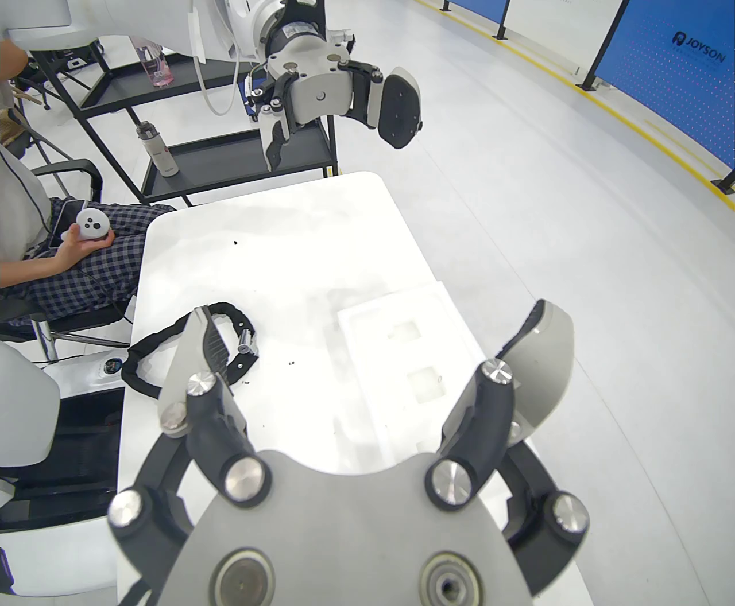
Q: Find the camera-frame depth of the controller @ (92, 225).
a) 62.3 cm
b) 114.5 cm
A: a
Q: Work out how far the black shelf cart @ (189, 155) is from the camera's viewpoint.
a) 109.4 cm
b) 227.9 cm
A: a
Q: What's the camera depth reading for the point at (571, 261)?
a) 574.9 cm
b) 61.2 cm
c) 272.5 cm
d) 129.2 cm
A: d
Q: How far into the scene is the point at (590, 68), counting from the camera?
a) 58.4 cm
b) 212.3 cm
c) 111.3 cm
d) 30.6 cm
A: b
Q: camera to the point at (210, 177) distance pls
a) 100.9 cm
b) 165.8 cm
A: a
